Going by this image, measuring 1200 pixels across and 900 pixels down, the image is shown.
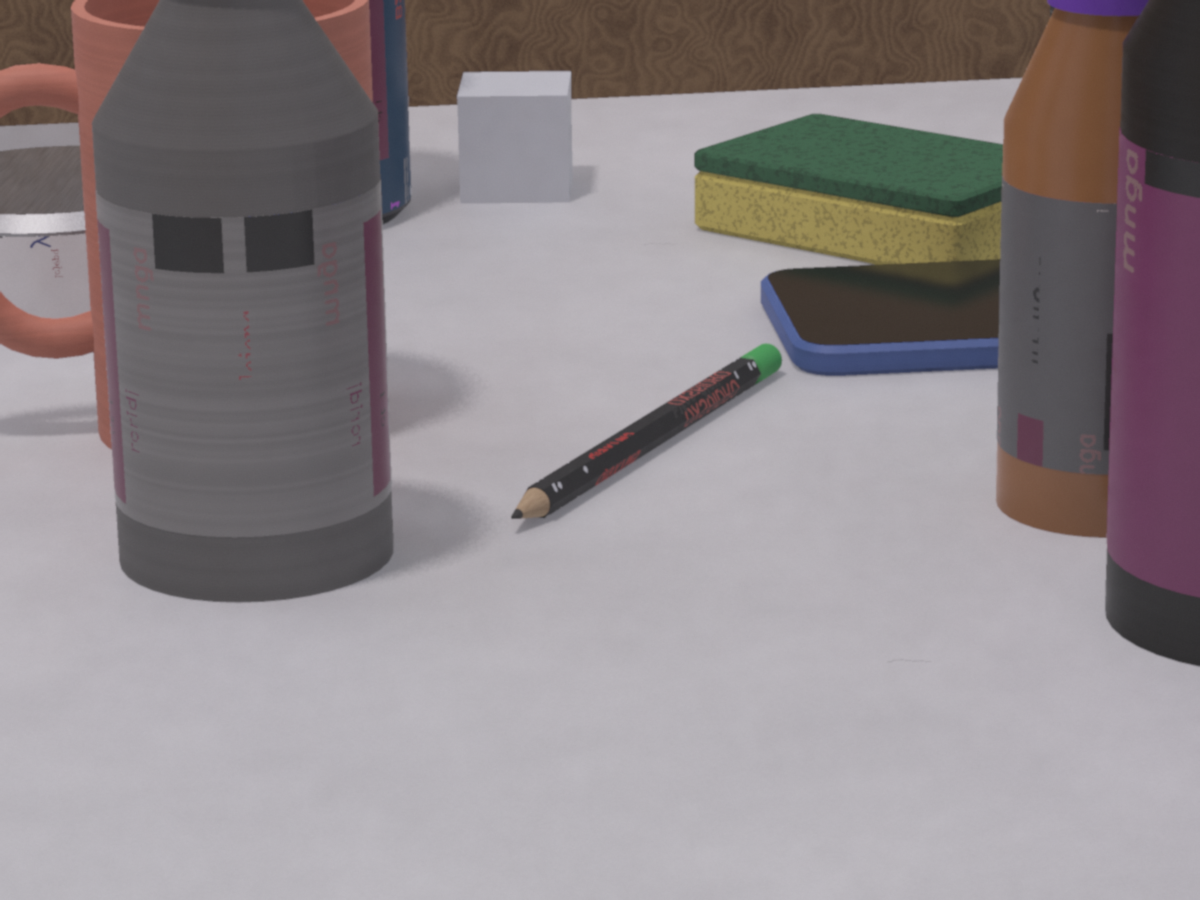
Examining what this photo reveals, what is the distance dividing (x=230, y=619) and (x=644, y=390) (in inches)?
7.09

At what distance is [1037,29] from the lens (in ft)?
4.976

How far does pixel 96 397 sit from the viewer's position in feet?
2.869

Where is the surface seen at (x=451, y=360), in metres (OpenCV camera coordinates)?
(-0.039, -0.023, 0.931)

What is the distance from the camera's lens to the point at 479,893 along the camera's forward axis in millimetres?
629

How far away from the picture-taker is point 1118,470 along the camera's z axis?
732 millimetres

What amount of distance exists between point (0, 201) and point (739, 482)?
0.240 meters

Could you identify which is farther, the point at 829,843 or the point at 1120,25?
the point at 1120,25

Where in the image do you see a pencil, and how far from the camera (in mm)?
[647, 433], 852 mm

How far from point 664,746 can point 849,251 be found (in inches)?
13.78

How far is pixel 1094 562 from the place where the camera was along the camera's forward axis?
2.563ft

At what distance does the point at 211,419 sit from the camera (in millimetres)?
753

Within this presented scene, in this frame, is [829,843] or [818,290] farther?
[818,290]

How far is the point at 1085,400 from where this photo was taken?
78.6cm

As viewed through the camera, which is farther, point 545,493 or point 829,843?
point 545,493

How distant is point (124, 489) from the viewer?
774 millimetres

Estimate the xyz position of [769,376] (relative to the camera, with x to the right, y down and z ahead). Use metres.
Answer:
(0.044, -0.019, 0.914)

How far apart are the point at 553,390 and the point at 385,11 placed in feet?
0.598
